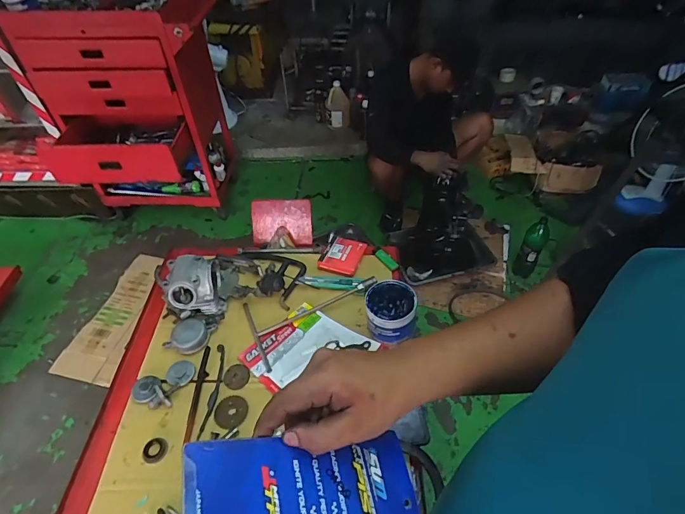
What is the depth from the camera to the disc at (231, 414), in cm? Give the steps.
Edges: (214, 412), (247, 412)
Actual span parallel to the image plane ≈ 6.3 cm
Apparent span = 247 − 214 = 33 px
Focal length ≈ 410 px
Depth = focal length × actual span / apparent span = 410 × 6.3 / 33 = 78.3 cm
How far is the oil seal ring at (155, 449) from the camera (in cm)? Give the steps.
Edges: (142, 450), (167, 450)
Actual span parallel to the image plane ≈ 4.3 cm
Apparent span = 167 − 142 = 25 px
Depth = focal length × actual span / apparent span = 410 × 4.3 / 25 = 70.5 cm
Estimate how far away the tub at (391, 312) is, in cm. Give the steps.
Edges: (391, 279), (391, 344)
Actual span parallel to the image plane ≈ 13.3 cm
Apparent span = 344 − 279 = 65 px
Depth = focal length × actual span / apparent span = 410 × 13.3 / 65 = 83.9 cm
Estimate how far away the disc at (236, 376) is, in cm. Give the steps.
Edges: (223, 376), (250, 376)
Actual span parallel to the image plane ≈ 5.3 cm
Apparent span = 250 − 223 = 27 px
Depth = focal length × actual span / apparent span = 410 × 5.3 / 27 = 80.5 cm
